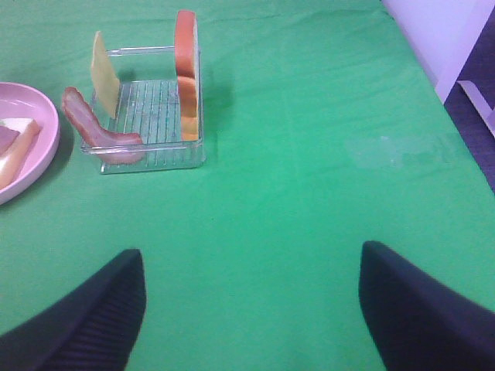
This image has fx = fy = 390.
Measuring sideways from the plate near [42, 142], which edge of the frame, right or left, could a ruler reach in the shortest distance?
left
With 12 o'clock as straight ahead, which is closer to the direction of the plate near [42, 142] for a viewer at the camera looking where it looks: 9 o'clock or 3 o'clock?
9 o'clock
